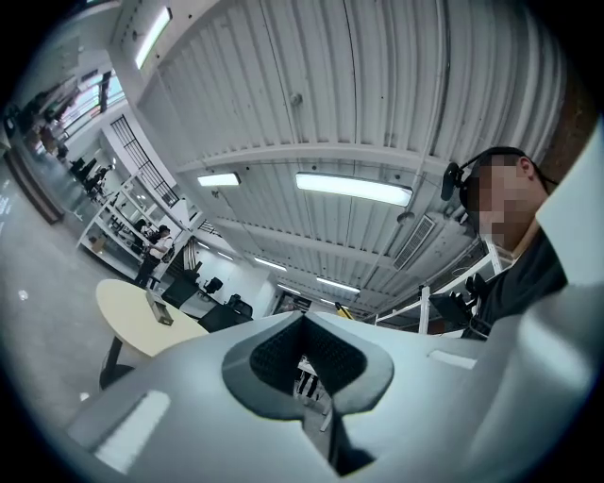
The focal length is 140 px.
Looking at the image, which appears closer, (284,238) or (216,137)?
(216,137)

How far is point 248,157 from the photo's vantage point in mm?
1708

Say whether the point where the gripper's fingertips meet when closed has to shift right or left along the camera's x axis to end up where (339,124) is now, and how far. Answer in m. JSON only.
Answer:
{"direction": "right", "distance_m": 0.374}

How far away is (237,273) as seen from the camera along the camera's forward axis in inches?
235.50

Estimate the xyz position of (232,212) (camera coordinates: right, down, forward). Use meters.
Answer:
(-1.841, -0.713, 3.565)

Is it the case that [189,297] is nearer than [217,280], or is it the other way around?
[189,297]

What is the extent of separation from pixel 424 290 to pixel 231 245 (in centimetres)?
564.3

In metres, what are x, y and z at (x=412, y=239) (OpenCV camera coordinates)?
(1.516, -0.001, 1.640)

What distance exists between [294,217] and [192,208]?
358.51 inches

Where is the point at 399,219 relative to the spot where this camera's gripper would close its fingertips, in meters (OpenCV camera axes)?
(1.028, -0.263, 1.205)

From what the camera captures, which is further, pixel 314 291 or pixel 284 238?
pixel 314 291

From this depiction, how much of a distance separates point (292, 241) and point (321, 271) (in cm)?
171.0

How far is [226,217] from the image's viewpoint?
3.957 metres

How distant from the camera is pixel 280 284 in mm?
6229

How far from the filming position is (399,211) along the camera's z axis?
167.0 cm

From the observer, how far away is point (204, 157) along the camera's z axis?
2214 mm

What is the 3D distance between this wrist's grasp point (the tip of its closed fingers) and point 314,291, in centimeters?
636.4

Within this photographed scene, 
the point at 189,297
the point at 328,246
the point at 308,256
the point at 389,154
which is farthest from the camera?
the point at 308,256

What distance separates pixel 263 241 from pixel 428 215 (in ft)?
13.045

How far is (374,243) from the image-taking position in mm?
2373

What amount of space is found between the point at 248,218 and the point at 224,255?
3.947m

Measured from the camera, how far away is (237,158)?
1.782 meters

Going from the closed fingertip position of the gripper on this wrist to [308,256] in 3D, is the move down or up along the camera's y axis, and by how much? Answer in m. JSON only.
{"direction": "down", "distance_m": 0.407}

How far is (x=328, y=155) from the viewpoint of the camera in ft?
4.355

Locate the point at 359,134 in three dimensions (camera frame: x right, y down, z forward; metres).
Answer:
(0.581, -1.055, 1.178)

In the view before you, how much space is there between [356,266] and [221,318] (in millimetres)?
2905

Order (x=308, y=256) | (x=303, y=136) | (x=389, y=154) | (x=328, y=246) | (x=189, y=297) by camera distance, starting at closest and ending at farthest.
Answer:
(x=389, y=154), (x=303, y=136), (x=189, y=297), (x=328, y=246), (x=308, y=256)
